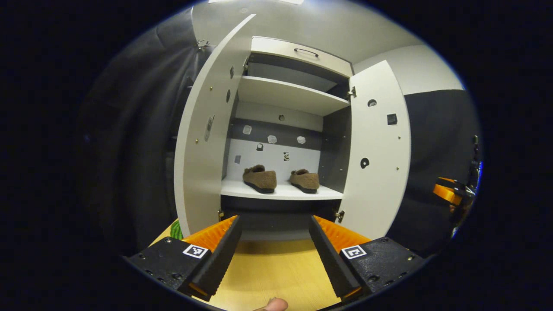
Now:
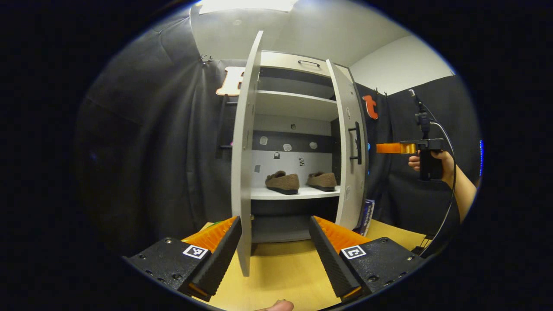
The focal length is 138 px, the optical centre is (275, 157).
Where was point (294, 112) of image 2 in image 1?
[284, 102]
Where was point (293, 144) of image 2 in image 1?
[279, 136]
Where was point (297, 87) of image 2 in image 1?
[291, 76]
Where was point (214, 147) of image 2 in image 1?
hidden
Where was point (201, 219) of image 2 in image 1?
hidden
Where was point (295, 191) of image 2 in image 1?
[271, 191]
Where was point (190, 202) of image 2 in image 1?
[168, 191]
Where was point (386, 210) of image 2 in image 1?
hidden
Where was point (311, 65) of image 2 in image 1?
[309, 55]
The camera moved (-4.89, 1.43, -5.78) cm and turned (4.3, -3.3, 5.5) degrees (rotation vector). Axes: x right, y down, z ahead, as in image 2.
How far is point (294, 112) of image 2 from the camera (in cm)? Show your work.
Match in image 1: (284, 102)
Lens distortion: too large to triangulate
Estimated depth ≈ 68.9 cm
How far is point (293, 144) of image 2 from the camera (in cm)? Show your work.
Match in image 1: (279, 136)
Lens distortion: small
Without the rotation = (279, 136) rotated by (-4.3, 3.3, -5.5) degrees = (285, 146)
Shift in x = 285 − 293 = -8 px, too small to triangulate
Estimated depth ≈ 74.2 cm
